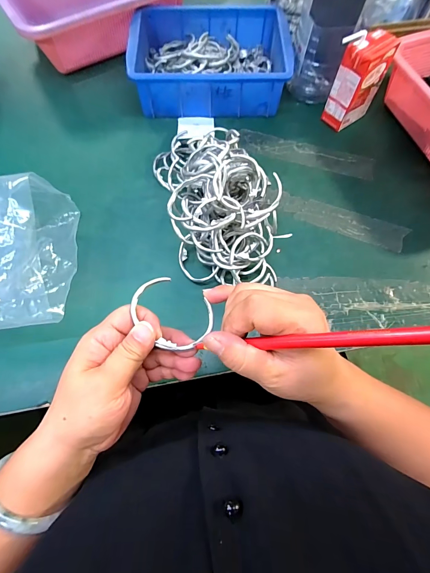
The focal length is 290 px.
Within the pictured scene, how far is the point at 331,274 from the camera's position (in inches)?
14.74

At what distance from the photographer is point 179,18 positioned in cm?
48.0

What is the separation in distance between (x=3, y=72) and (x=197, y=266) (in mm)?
516

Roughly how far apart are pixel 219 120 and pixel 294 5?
0.216m

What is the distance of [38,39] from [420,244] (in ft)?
2.098

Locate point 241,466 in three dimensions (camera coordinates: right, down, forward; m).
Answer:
(0.018, 0.118, 0.188)

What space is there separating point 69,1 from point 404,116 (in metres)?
0.655

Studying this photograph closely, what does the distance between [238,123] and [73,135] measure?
27.0cm

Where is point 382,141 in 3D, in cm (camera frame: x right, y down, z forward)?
(26.8, -23.2, 45.8)

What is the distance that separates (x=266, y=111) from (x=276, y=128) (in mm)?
30

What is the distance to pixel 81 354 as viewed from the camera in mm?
204

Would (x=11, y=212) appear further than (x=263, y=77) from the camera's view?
No

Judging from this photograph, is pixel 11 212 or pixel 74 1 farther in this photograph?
pixel 74 1

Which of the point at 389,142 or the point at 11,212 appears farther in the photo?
the point at 389,142

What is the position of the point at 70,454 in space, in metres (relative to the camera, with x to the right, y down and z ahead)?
(-0.098, 0.114, 0.194)

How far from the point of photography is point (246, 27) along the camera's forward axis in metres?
0.486

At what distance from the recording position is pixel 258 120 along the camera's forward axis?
0.467 meters

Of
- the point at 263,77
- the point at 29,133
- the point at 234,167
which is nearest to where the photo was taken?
the point at 234,167

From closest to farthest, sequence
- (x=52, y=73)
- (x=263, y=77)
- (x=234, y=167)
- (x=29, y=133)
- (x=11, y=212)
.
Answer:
1. (x=11, y=212)
2. (x=234, y=167)
3. (x=263, y=77)
4. (x=29, y=133)
5. (x=52, y=73)

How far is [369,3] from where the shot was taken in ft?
1.626

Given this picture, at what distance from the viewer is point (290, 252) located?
385mm

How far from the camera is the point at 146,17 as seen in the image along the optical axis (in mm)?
474

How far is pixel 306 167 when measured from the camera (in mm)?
436
